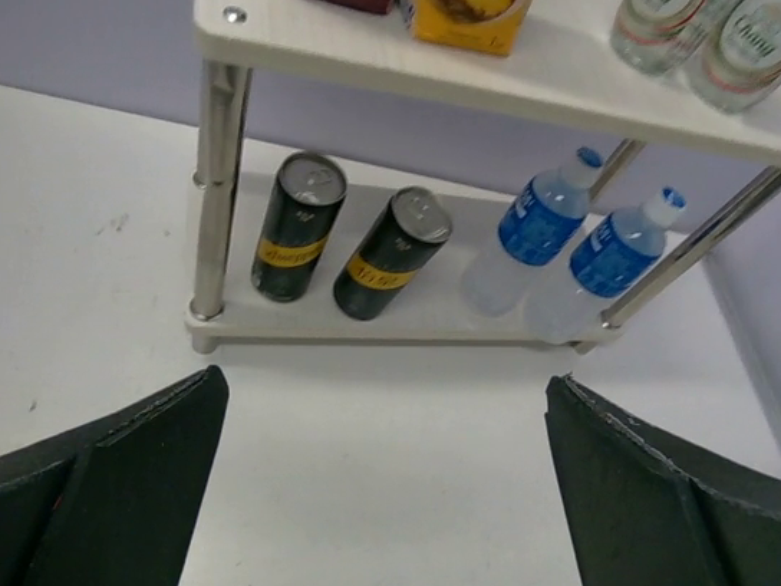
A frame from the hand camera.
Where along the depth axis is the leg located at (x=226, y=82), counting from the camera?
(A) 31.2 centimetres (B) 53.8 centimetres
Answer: (A)
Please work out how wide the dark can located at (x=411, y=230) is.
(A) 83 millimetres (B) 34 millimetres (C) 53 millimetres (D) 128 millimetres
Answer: (C)
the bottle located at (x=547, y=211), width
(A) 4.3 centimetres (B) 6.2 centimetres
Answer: (B)
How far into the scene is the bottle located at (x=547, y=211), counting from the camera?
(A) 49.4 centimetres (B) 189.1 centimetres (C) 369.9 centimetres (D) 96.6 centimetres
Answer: (A)
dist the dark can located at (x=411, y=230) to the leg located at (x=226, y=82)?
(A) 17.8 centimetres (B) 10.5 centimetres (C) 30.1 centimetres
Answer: (A)
